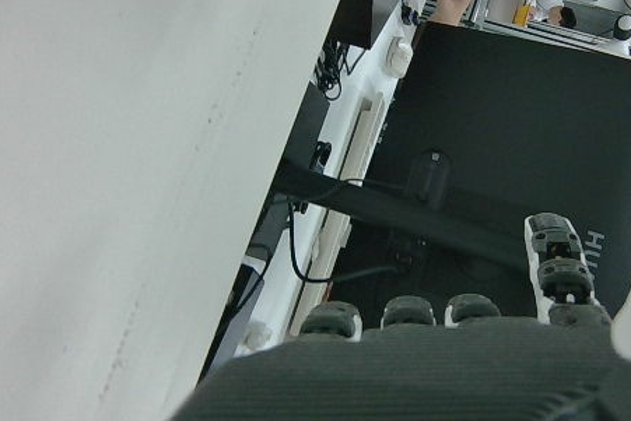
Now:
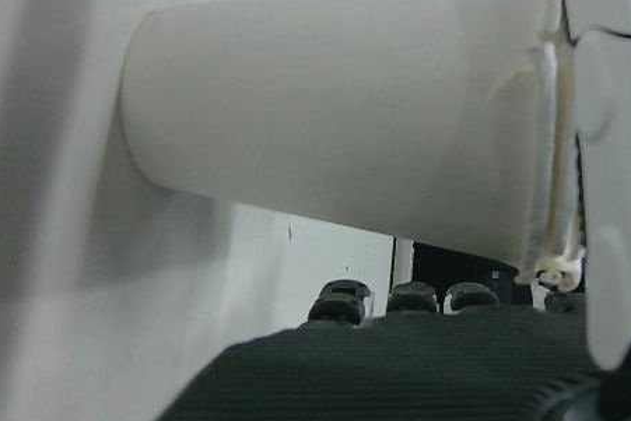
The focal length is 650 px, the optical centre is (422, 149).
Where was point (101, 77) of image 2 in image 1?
out of view
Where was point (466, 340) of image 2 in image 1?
on the gripper
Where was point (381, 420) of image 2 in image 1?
on the gripper
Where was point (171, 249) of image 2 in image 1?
out of view
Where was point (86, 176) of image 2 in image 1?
out of view
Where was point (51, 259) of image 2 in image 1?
out of view
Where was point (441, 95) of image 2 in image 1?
out of view
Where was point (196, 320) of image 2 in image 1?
out of view
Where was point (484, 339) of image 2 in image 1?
on the gripper
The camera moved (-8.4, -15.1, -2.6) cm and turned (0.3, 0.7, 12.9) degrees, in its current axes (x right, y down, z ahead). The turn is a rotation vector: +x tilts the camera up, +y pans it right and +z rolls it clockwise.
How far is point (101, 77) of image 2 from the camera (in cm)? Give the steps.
Match in image 1: out of view, so can't triangulate
Depth: about 15.7 cm
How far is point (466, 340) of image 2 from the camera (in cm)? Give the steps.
Match in image 1: it moves with the camera, so can't triangulate
Depth: about 10.3 cm
